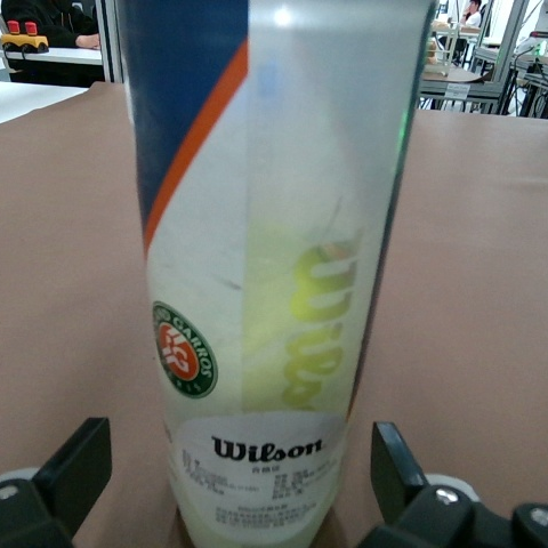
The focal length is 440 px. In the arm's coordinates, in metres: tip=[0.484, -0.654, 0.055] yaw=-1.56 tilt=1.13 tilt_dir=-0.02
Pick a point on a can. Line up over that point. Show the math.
Can: at (266, 263)
Going straight down, the gripper lands at: (240, 536)
Error right in the image ≈ 0.006 m
Error up in the image ≈ -0.022 m (measured parallel to the ground, though from here the point appears above the landing spot)
Image right, in the arm's axes = (cos(yaw), sin(yaw)) = (cos(-1.56), sin(-1.56)) = (0.011, -1.000)
Image up, in the arm's axes = (-sin(yaw), cos(yaw)) = (1.000, 0.011)
Move = error right × image right + error up × image up = 0.006 × (0.011, -1.000) + (-0.022) × (1.000, 0.011) = (-0.022, -0.006) m
Goal = tip + move = (0.484, -0.654) + (-0.022, -0.006) = (0.462, -0.660) m
Distance to move = √((-0.022)² + (-0.006)²) = 0.023 m
Lined up to begin with (within 0.02 m)? 0.023 ≥ 0.02, so no
